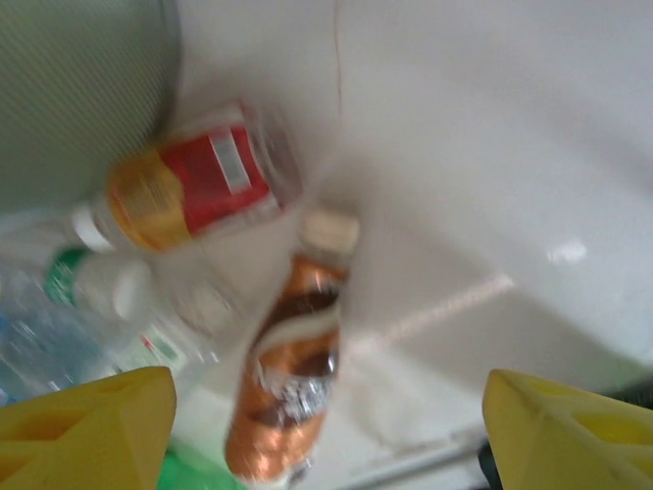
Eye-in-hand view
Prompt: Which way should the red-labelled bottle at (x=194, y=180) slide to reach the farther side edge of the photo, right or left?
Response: right

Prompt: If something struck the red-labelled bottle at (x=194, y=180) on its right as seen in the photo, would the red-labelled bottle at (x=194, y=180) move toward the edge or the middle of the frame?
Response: the edge

